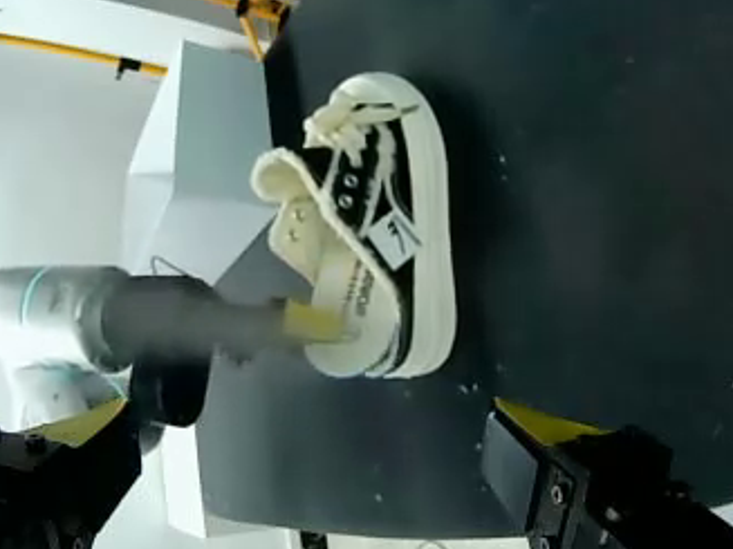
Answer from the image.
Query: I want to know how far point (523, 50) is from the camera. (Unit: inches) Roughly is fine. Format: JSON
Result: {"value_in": 12}
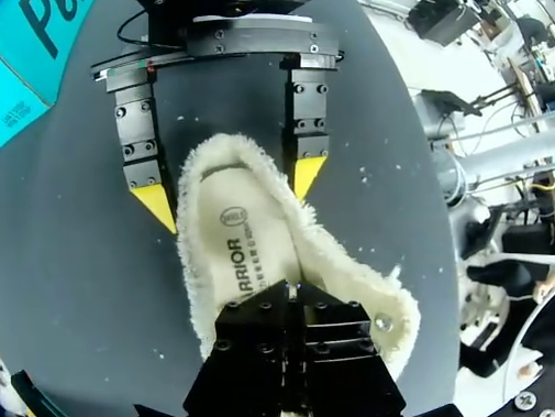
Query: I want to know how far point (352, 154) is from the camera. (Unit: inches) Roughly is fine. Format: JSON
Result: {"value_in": 8}
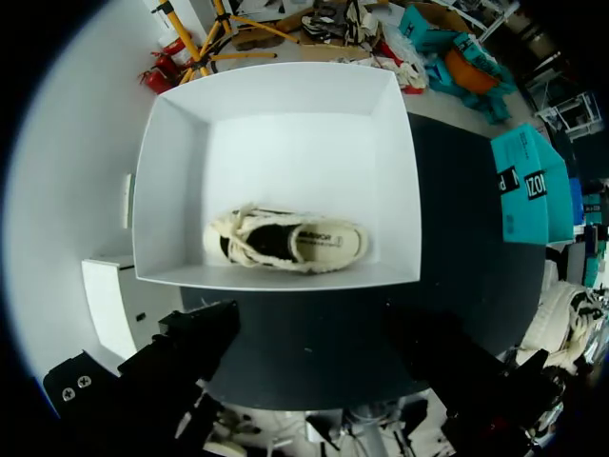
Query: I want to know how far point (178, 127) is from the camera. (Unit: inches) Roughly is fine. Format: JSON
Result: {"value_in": 11}
